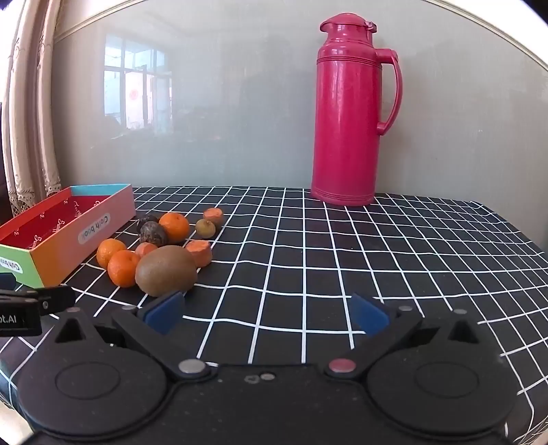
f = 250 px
the spot at [426, 255] z-depth (inches) = 11.7
farther from camera (the spot at [407, 44] vs the spot at [117, 111]) = spot at [117, 111]
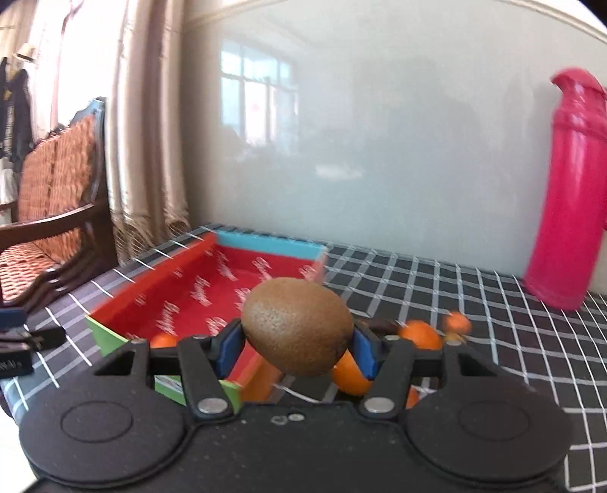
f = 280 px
the spot at [128, 169] z-depth (inches) = 21.8
farther from camera (the spot at [303, 335] vs the spot at [163, 89]) = spot at [163, 89]
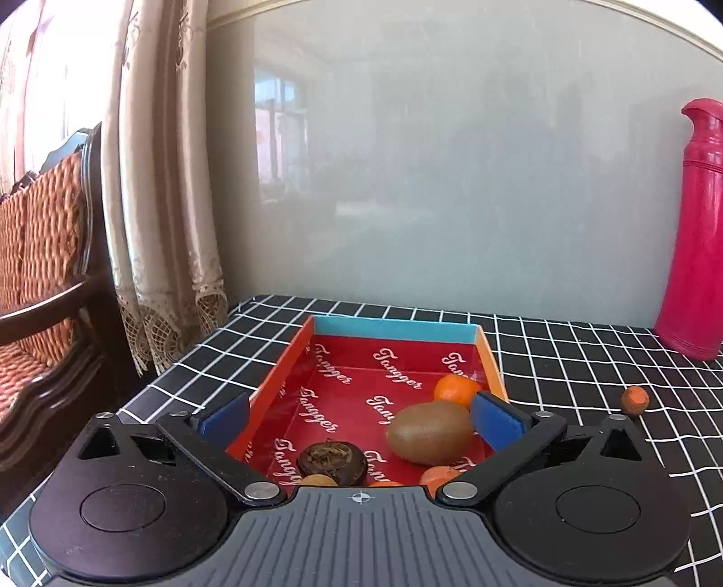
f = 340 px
the spot at [166, 77] z-depth (inches) = 15.6
farther from camera (the spot at [554, 204] vs the spot at [506, 380]) = spot at [554, 204]
